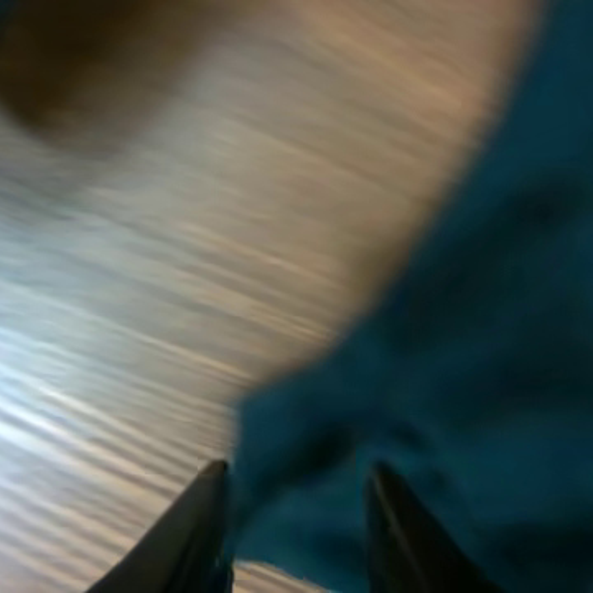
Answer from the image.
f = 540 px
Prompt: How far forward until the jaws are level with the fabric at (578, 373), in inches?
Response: About 3in.

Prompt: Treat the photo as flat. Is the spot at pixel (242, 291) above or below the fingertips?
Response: The spot at pixel (242, 291) appears above the fingertips in the photo.

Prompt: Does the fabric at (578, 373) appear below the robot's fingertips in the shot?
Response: No.

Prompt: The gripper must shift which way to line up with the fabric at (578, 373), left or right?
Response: I'm going with right.

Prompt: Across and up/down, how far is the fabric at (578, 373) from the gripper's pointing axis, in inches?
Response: The gripper should go 3in to the right and 1in down.

